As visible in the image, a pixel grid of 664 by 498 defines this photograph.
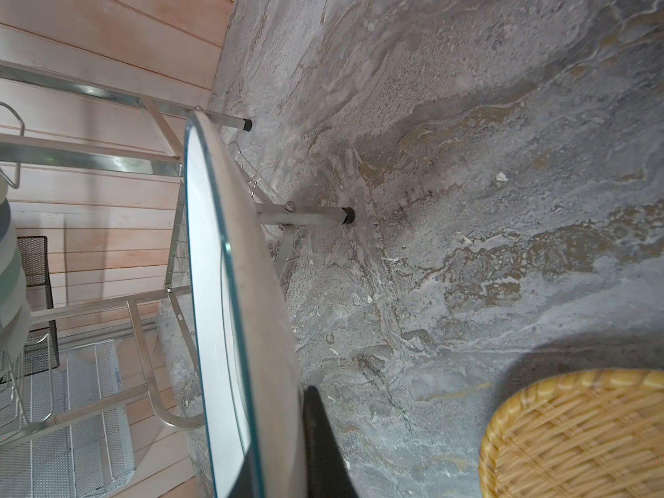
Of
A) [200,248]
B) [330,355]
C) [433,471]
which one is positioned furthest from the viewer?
[330,355]

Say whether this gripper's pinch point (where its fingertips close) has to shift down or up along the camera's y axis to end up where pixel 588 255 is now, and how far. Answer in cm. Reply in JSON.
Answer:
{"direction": "up", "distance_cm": 4.6}

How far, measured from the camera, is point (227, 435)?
0.17 metres

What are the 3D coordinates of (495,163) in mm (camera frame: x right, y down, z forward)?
(109, -55, 209)

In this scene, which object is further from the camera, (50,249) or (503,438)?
(50,249)

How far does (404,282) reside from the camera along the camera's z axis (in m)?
0.26

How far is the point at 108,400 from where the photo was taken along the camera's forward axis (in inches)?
12.58

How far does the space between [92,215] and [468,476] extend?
0.73 meters

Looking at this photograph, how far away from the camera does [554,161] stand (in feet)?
0.62

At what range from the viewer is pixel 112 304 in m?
0.41

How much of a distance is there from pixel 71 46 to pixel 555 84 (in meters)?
0.57

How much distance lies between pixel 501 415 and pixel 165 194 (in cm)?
67.7

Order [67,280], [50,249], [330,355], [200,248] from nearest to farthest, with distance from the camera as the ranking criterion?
1. [200,248]
2. [330,355]
3. [50,249]
4. [67,280]

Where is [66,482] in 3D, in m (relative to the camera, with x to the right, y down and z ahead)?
(-0.569, 0.472, 0.525)

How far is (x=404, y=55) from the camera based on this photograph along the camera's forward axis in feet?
0.80

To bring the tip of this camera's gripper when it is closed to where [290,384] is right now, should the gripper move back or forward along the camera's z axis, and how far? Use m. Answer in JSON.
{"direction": "back", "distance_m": 0.025}

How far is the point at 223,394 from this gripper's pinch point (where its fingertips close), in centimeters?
10.7

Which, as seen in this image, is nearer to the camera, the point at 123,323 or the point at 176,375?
the point at 176,375

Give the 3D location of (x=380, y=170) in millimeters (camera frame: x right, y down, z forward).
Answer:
(42, -68, 267)

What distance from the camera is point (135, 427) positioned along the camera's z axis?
718 mm

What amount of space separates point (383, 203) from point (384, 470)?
24.6cm

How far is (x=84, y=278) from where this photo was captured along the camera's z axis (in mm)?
638

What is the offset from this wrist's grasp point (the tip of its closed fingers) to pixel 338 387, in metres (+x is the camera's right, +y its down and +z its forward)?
(0.020, 0.098, 0.229)

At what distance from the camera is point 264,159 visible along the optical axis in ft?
1.26

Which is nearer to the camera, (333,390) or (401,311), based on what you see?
(401,311)

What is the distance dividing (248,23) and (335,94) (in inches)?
8.65

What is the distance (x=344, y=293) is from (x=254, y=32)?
14.32 inches
